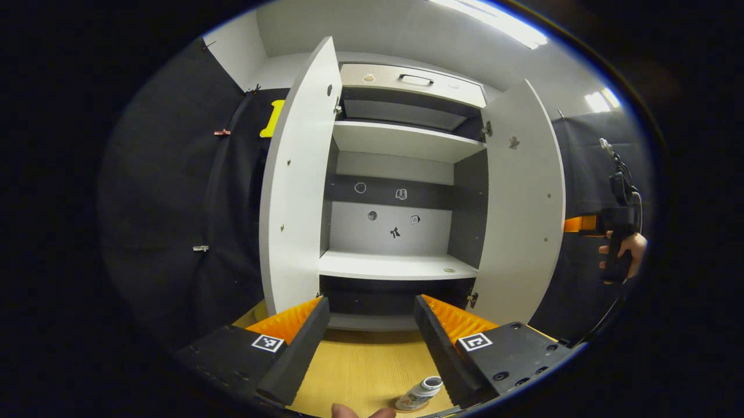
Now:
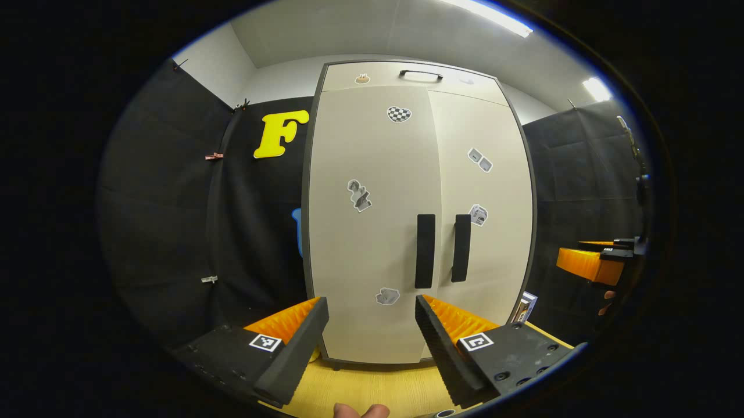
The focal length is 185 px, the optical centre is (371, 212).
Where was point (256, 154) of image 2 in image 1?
[262, 134]
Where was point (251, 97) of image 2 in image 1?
[262, 83]
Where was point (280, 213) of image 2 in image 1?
hidden
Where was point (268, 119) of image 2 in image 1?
[276, 104]
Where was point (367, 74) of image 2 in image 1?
[373, 75]
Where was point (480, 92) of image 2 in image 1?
[465, 97]
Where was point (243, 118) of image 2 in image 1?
[253, 101]
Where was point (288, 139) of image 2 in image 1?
hidden
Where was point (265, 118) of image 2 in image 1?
[274, 103]
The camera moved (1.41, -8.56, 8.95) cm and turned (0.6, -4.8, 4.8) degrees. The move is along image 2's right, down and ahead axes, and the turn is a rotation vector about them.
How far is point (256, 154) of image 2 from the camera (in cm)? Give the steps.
In image 1: (262, 134)
Lens distortion: too large to triangulate
Depth by eye ≈ 74.4 cm
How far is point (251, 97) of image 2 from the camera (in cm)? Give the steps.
In image 1: (262, 83)
Lens distortion: too large to triangulate
Depth by eye ≈ 72.9 cm
